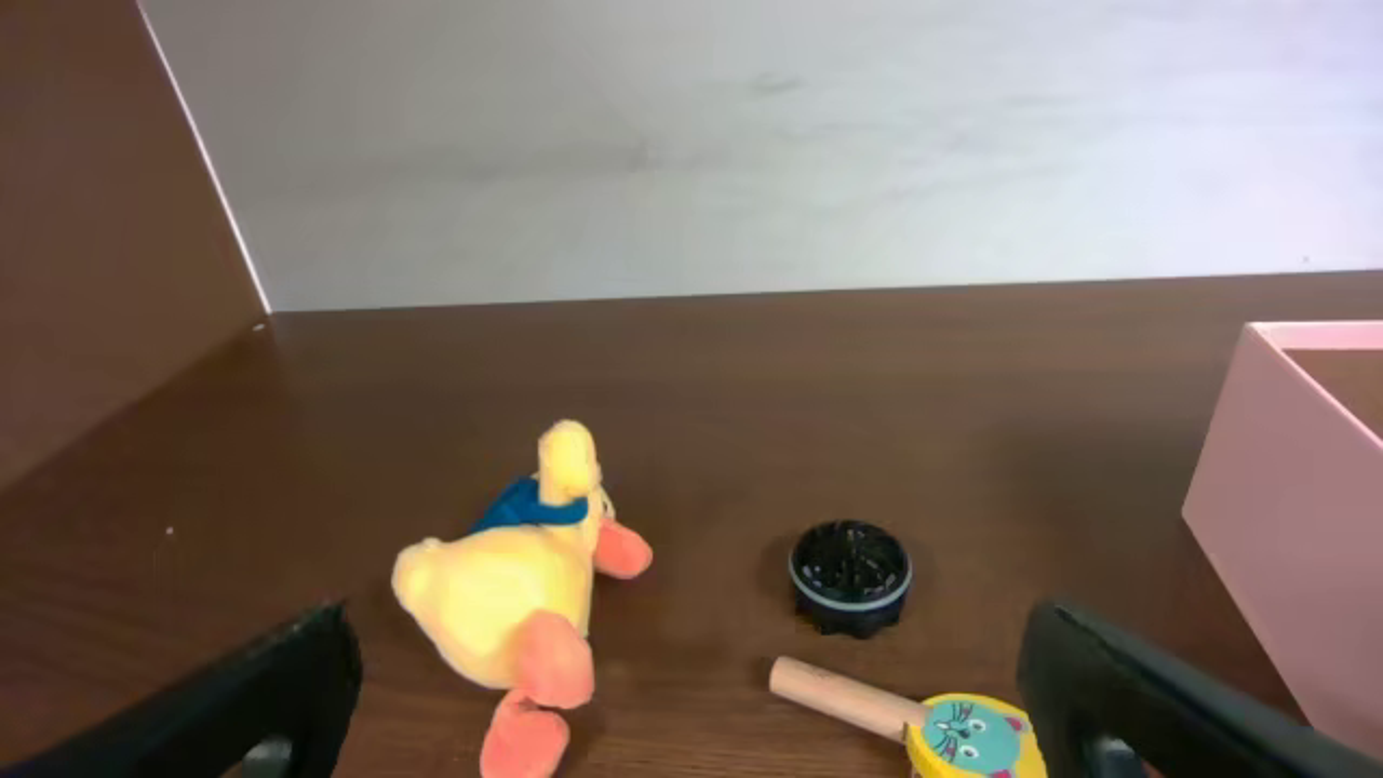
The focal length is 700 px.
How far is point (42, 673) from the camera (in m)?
0.33
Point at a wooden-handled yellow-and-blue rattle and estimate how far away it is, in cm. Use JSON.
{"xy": [967, 735], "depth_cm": 23.8}
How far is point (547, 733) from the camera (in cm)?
26.0
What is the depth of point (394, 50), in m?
0.57
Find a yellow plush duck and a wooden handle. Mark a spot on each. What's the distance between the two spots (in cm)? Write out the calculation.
Yellow plush duck: pixel (491, 586), depth ≈ 26.7 cm
Wooden handle: pixel (856, 703), depth ≈ 25.8 cm
Difference in the image plane ≈ 14.3 cm
Depth difference = 26.7 - 25.8 = 0.9 cm
Total distance = √(difference in the image plane² + depth difference²) = √(14.3² + 0.9²) = 14.3 cm
